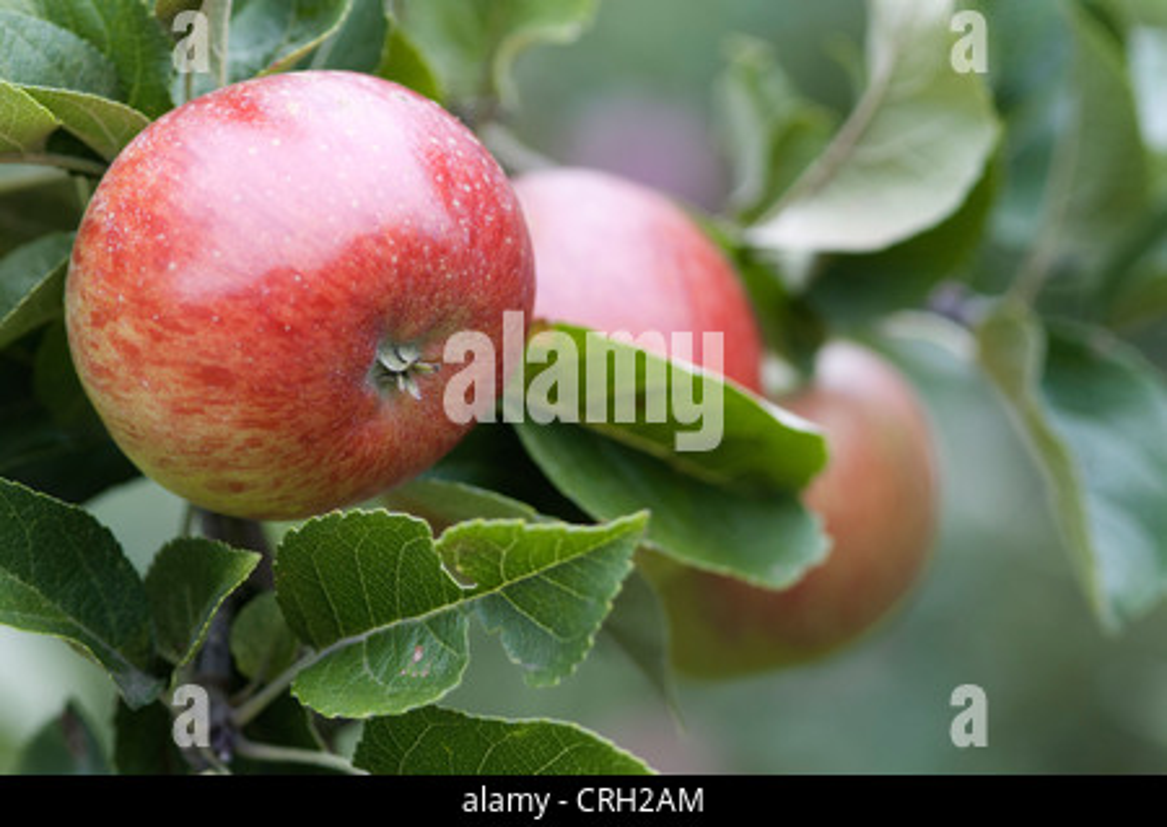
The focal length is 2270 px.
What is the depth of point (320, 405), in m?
0.359
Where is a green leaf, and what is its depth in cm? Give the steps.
Position in the image: (426, 610)
Opposite edges: (289, 623), (618, 574)
Size in pixels = √((618 − 289)² + (623 − 574)²) = 333 px
Actual size ≈ 5.5 cm
Depth = focal length × actual size ÷ size in pixels = 2270 × 5.5 ÷ 333 = 37.5 cm
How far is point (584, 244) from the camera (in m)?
0.465
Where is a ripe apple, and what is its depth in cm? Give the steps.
Position in the image: (294, 291)
Opposite edges: (123, 447), (465, 130)
Size in pixels = √((465 − 123)² + (447 − 130)²) = 466 px
Actual size ≈ 7.4 cm
Depth = focal length × actual size ÷ size in pixels = 2270 × 7.4 ÷ 466 = 36.0 cm
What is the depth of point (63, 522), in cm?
38.2
